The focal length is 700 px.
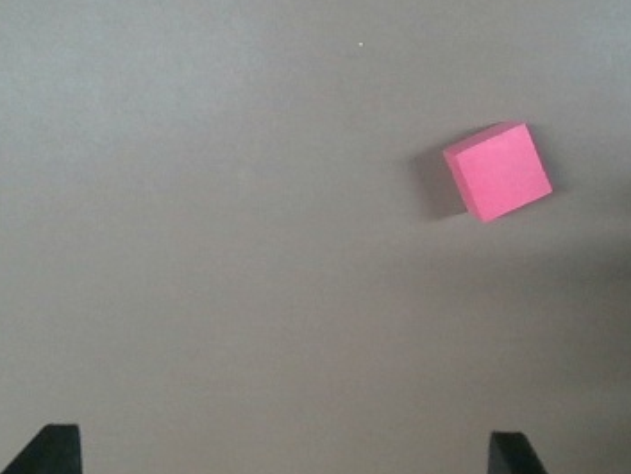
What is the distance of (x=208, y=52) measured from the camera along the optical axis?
1.908 ft

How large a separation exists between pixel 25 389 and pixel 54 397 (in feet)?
0.090

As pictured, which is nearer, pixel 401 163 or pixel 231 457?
pixel 401 163

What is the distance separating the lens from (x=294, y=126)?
0.591 metres

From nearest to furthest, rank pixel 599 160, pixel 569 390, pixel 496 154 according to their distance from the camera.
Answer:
pixel 496 154 < pixel 599 160 < pixel 569 390

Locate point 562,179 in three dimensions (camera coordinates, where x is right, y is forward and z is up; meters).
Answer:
(0.214, 0.593, 0.050)

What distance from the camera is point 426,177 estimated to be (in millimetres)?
596

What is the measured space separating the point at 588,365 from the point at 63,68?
1.741 feet

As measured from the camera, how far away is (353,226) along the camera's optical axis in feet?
1.988

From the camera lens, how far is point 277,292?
24.38 inches

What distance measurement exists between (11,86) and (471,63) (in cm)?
39.3

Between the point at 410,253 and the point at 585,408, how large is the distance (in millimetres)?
218

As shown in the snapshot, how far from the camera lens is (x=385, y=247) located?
0.609 m

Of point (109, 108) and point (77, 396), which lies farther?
point (77, 396)

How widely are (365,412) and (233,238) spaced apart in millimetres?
199

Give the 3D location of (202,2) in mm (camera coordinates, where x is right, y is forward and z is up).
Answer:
(-94, 574, 196)

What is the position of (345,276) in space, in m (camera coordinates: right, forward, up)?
(0.027, 0.615, -0.034)

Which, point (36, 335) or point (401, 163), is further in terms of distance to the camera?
point (36, 335)

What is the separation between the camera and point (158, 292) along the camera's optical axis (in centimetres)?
62.3

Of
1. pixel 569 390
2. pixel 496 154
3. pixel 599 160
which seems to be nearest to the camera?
pixel 496 154

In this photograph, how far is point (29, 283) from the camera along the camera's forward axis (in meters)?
0.625

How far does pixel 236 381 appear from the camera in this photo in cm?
63.6

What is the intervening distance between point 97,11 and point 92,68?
4.8 cm
